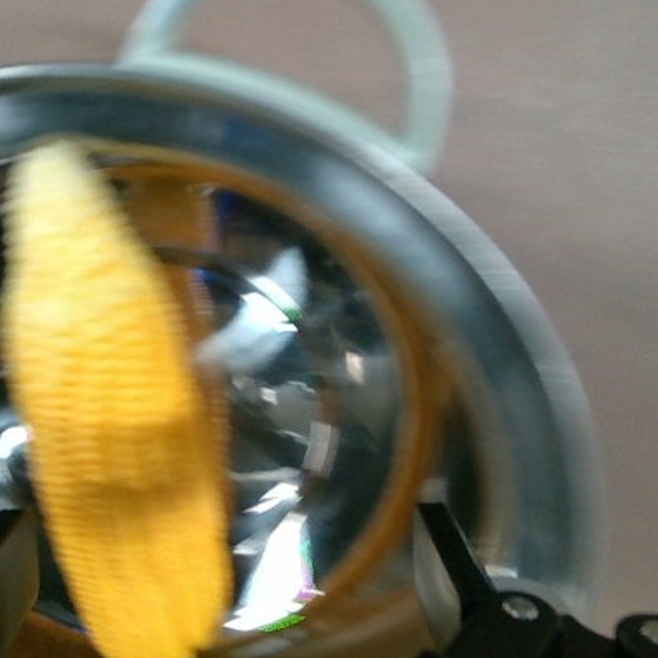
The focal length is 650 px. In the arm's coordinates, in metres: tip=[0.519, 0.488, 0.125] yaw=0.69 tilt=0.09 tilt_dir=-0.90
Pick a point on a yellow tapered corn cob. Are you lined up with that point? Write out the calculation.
Yellow tapered corn cob: at (113, 414)
Going straight down, the gripper lands at: (231, 470)
Offset right in the image ≈ -0.029 m
Offset up in the image ≈ 0.024 m
Image right, in the arm's axes = (cos(yaw), sin(yaw)) = (cos(0.69), sin(0.69)) = (0.771, 0.637)
Image up, in the arm's axes = (-sin(yaw), cos(yaw)) = (-0.637, 0.771)
Move = offset right · image right + offset up · image up = -0.029 · (0.771, 0.637) + 0.024 · (-0.637, 0.771) = (-0.038, 0.000) m
New position = tip + move = (0.519, 0.488) + (-0.038, 0.000) = (0.481, 0.488) m
Length of the move = √((-0.038)² + 0.000²) = 0.038 m
Lined up (within 0.02 m)? 0.038 ≥ 0.02, so no
